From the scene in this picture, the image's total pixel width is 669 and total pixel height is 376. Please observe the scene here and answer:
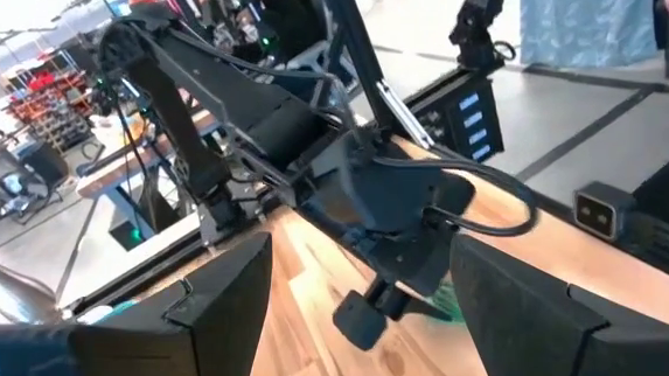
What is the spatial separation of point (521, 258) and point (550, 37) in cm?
289.8

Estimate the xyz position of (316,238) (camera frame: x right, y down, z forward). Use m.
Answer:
(-0.030, 0.086, 0.635)

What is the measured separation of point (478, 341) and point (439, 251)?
228mm

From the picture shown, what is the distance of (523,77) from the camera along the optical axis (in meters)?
2.828

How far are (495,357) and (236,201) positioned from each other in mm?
700

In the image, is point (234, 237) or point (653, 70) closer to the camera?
point (234, 237)

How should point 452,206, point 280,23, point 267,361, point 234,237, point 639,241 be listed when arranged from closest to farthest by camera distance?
1. point 452,206
2. point 639,241
3. point 267,361
4. point 234,237
5. point 280,23

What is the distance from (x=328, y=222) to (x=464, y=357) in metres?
0.210

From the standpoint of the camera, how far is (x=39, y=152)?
4.856 metres

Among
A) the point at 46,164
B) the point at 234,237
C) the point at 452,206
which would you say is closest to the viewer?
the point at 452,206

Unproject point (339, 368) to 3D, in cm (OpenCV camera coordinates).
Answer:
(0.5, 20.4, 42.3)

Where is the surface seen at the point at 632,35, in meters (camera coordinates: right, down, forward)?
(1.754, -0.898, 2.234)

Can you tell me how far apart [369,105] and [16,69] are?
5.258m

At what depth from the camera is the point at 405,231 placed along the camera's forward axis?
0.943 ft

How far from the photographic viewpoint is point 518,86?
108.10 inches

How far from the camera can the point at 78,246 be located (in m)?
3.544

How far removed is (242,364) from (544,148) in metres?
2.317

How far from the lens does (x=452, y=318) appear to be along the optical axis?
411 mm

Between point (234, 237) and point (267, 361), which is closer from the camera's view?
point (267, 361)

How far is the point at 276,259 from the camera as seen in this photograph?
636mm

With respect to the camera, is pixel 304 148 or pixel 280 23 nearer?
pixel 304 148

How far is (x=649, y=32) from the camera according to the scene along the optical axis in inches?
86.65

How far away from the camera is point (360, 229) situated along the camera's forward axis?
0.275 m
